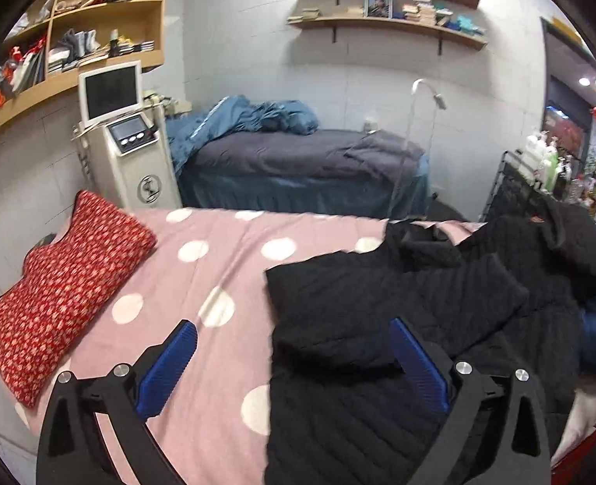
**Let me know the depth of point (x=335, y=73). A rough figure will do. Spell it out.**
One hundred thirty-one centimetres

**Depth-wise, point (x=463, y=233) or point (x=482, y=293): which comes first?**
Point (x=482, y=293)

**For my depth test, please say which of point (x=207, y=251) and point (x=208, y=405) is the farther object.**
Point (x=207, y=251)

